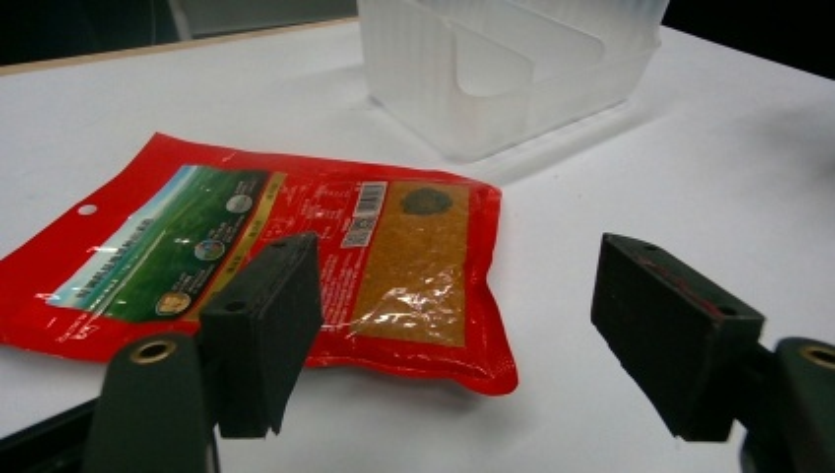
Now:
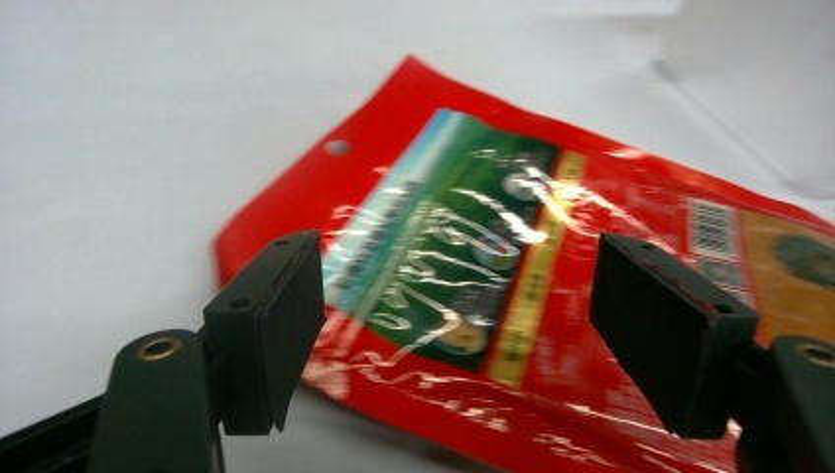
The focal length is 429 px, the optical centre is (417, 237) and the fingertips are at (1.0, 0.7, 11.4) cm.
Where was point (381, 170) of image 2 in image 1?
[124, 217]
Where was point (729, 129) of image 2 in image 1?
[413, 130]
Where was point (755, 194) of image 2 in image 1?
[411, 169]
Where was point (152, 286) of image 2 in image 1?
out of view
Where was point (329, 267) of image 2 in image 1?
[72, 287]
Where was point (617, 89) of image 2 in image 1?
[337, 120]
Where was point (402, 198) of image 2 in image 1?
[139, 231]
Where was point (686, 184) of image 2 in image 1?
[361, 174]
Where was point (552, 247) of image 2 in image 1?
[252, 237]
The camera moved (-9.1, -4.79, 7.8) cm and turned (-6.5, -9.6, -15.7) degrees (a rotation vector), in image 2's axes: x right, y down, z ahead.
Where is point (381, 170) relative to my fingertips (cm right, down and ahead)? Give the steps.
Same point in image 1: (124, 217)
Lens distortion: small
Corrected for the turn = (124, 217) rotated by (6.5, 9.6, 15.7) degrees = (235, 108)
Parallax in x = 235 - 381 = -146 px
Pixels from centre = 235 - 417 = -182 px
Depth = (focal length * move right - pixels from centre * move ahead) / parallax = (429 * (-9.1) - (-182) * 7.8) / (-146) = (-3903.9 - (-1419.6)) / (-146) = -2484.3 / (-146) = 17.0 cm
Right of the camera = (x - centre x) * depth / focal length = (381 - 417) * 17.0 / 429 = -1.4 cm
Down from the camera = (y - centre y) * depth / focal length = (170 - 237) * 17.0 / 429 = -2.7 cm
Offset = (right, down, depth) - fingertips = (-1.4, -2.7, 17.0) - (1.0, 0.7, 11.4) = (-2.4, -3.4, 5.6) cm
Between the fingers? no
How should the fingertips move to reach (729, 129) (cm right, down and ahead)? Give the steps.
Same point in image 1: (413, 130)
Lens distortion: small
Corrected for the turn = (413, 130) rotated by (6.5, 9.6, 15.7) degrees = (524, 88)
Parallax in x = 524 - 729 = -205 px
Pixels from centre = 524 - 417 = 107 px
Depth = (focal length * move right - pixels from centre * move ahead) / parallax = (429 * (-9.1) - 107 * 7.8) / (-205) = (-3903.9 - 834.6) / (-205) = -4738.5 / (-205) = 23.1 cm
Right of the camera ≈ 17.0 cm
Down from the camera ≈ -5.9 cm
Offset = (right, down, depth) - fingertips = (17.0, -5.9, 23.1) - (1.0, 0.7, 11.4) = (16.0, -6.6, 11.7) cm
Between the fingers? no
